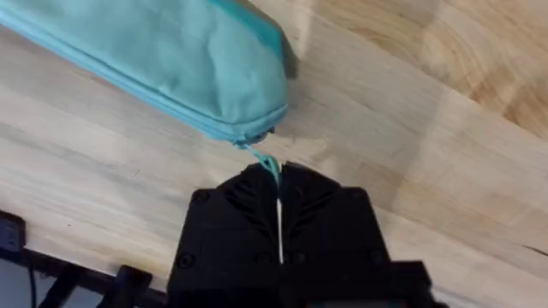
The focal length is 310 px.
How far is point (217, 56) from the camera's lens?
0.186 m

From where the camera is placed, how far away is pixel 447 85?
24.4 cm

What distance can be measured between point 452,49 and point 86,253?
1.596 ft

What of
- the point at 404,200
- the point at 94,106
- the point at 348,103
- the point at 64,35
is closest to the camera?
the point at 64,35

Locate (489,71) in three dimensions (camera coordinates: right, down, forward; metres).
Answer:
(0.159, -0.059, 0.235)

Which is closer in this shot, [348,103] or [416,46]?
[416,46]

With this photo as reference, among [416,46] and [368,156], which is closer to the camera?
[416,46]

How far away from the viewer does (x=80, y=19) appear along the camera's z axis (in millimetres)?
148

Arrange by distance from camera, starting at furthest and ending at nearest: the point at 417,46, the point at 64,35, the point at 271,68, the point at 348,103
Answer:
the point at 348,103 > the point at 417,46 > the point at 271,68 > the point at 64,35

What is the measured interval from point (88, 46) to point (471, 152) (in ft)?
0.977

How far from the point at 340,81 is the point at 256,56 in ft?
0.266

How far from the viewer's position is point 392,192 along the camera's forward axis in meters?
0.315

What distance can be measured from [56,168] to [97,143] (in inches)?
2.67

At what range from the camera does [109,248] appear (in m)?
0.416

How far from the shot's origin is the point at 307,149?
11.46 inches

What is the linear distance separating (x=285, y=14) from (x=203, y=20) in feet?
0.211

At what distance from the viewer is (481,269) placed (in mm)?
377

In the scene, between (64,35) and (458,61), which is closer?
(64,35)

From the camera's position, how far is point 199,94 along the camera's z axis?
6.77 inches

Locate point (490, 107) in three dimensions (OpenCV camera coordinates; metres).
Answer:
(0.171, -0.034, 0.252)

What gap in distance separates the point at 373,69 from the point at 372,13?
0.042 m

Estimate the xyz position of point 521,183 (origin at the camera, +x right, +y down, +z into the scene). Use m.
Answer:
(0.230, 0.032, 0.295)

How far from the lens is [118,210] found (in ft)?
1.206
